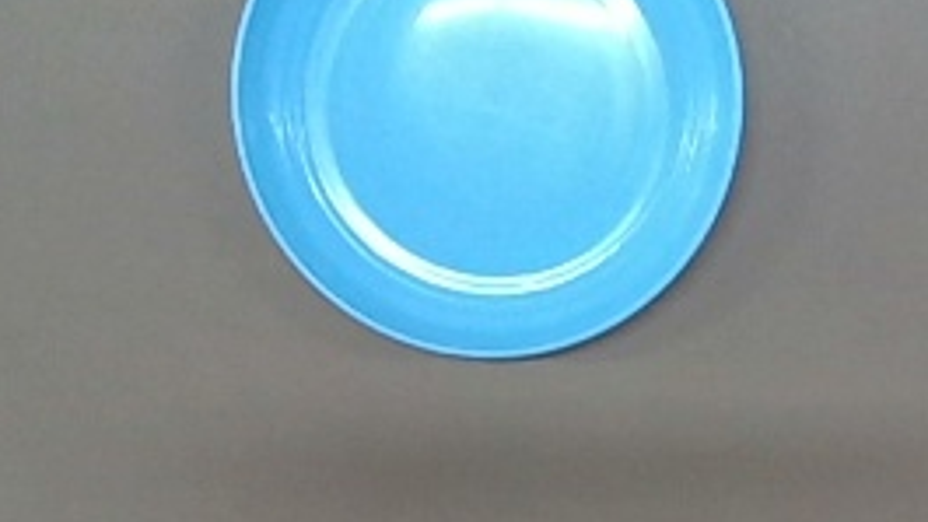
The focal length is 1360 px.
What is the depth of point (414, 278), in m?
0.546
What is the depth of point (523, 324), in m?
0.542
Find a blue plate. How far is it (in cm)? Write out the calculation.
Location: (485, 54)
Opposite edges: (232, 96), (740, 96)
Span in the image = 740 - 232 = 508 px
Physical span ≈ 19.6 cm
Distance from the camera = focal length * physical span / span in the image = 1360 * 19.6 / 508 = 52.5 cm
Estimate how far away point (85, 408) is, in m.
0.571
